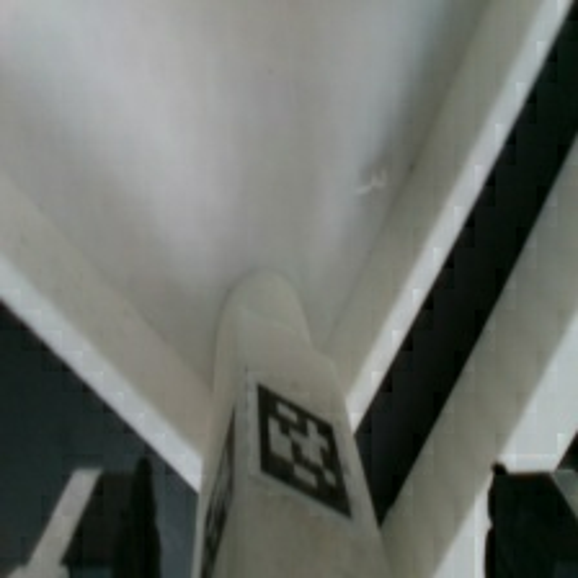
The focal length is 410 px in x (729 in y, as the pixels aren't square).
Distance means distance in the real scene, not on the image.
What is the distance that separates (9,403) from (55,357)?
20 mm

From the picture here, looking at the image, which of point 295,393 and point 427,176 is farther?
point 427,176

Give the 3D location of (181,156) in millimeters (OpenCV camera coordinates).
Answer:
(-36, -23, 131)

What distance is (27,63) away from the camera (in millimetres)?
120

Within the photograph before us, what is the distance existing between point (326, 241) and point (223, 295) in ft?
0.12

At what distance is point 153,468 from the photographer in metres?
0.15

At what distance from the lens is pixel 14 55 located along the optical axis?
119mm

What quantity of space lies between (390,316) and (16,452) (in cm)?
13.5

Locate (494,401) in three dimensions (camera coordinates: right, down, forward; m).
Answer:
(0.069, 0.023, 0.141)

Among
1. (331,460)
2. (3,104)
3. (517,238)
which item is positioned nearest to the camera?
(331,460)

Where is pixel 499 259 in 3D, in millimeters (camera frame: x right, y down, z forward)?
(77, -5, 153)

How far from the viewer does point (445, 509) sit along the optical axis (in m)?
0.14

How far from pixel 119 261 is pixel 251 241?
0.04m

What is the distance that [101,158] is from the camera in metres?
0.13

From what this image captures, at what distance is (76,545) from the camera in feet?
0.23

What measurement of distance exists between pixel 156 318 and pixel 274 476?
0.08m

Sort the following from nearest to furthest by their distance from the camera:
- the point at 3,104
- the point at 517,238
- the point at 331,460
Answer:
the point at 331,460 < the point at 3,104 < the point at 517,238

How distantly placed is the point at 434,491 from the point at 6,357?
0.15 metres

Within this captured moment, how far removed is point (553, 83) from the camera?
14.2cm

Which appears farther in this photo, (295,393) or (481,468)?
(481,468)

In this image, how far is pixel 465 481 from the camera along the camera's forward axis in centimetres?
14.1

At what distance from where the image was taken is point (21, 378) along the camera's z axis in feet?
0.47

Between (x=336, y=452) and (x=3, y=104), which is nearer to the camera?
(x=336, y=452)
